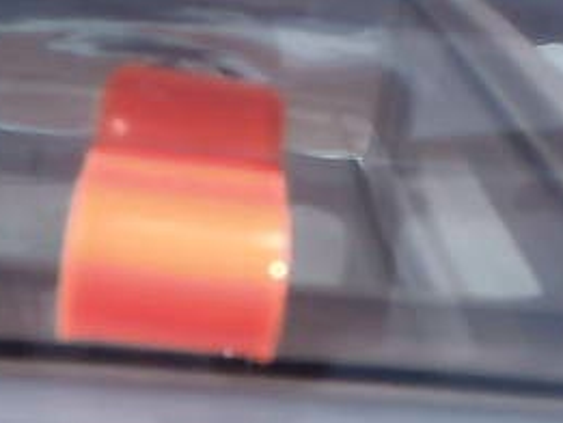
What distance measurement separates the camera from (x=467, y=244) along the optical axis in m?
0.088

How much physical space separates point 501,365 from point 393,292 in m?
0.013

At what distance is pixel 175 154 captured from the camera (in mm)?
78

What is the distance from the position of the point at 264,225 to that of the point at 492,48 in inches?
0.94

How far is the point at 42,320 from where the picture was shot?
3.26 inches

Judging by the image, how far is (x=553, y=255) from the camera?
0.295ft

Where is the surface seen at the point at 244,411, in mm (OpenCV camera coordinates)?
(-3, 19, 90)

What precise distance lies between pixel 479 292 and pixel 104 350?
34 millimetres

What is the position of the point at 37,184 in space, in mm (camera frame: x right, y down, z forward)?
(-20, -2, 80)

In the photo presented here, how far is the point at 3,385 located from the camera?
0.085 meters

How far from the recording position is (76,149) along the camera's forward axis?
0.262 ft

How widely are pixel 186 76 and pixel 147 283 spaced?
18 mm

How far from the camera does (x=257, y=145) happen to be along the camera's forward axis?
80mm

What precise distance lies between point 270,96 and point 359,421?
3.3cm

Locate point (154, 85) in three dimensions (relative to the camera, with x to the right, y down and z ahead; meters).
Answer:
(-0.010, -0.010, 0.079)

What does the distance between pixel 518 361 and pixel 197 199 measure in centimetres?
3.7

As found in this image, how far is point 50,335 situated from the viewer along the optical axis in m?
0.083

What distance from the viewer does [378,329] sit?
9.0cm
